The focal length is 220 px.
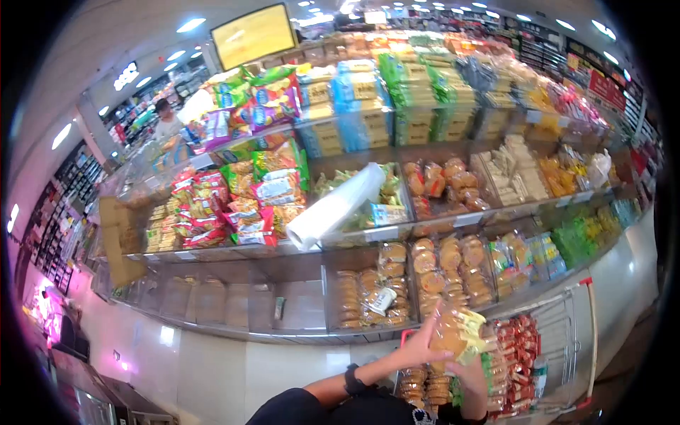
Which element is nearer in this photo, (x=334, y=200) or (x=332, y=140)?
(x=334, y=200)

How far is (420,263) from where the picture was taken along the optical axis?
706mm

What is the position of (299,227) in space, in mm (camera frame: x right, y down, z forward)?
(-97, 25, 543)

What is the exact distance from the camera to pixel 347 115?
0.592 metres

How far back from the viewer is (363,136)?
2.201ft

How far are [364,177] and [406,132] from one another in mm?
220

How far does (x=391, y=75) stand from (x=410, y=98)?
0.113 metres

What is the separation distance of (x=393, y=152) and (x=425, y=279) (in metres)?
0.462

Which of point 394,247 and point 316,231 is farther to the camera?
point 394,247

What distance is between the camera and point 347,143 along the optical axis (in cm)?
70.3

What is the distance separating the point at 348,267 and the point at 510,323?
2.451 feet

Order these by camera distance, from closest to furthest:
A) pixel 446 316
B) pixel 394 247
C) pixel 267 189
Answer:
pixel 446 316 → pixel 267 189 → pixel 394 247

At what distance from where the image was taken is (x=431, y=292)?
652 millimetres

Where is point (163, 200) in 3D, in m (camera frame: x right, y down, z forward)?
(-0.898, -0.087, 0.847)

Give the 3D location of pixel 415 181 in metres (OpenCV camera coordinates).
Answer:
(0.274, -0.127, 0.735)

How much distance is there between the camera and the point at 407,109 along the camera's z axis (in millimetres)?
568

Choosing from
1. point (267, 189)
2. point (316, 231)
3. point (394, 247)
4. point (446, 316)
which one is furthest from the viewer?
point (394, 247)

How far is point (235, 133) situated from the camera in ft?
2.224

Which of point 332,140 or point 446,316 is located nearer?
point 446,316

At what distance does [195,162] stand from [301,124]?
0.448m

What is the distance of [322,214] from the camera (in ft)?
1.840

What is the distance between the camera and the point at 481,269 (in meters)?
0.674

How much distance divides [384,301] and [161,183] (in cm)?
114.5
